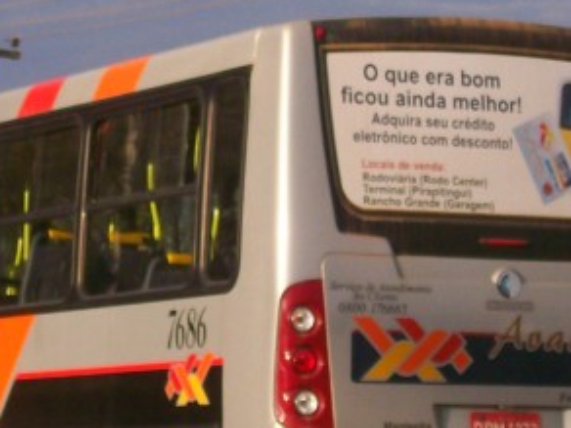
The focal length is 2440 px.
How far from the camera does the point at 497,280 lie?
1330 cm

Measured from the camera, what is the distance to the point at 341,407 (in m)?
12.9

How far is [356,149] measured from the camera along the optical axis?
43.1 feet

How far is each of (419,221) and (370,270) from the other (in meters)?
0.40

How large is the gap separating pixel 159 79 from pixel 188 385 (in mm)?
1841

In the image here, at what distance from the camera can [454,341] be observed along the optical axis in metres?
13.1

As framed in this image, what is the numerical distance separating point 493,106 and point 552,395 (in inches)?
63.6

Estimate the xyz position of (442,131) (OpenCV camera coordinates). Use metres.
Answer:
(0.85, -0.44, 13.28)

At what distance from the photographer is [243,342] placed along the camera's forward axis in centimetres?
1312

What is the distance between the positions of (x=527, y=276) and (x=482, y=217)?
1.35 ft

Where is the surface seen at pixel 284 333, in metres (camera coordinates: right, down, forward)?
(0.00, 0.63, 12.85)

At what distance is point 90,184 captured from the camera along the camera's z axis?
573 inches

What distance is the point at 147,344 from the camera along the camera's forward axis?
14.0 m

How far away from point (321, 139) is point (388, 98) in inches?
18.4

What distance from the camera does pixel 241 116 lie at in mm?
13420

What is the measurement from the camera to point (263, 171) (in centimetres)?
1311

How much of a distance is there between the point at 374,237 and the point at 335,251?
0.79ft

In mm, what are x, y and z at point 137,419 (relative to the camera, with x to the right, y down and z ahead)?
(-850, 1183, 13998)
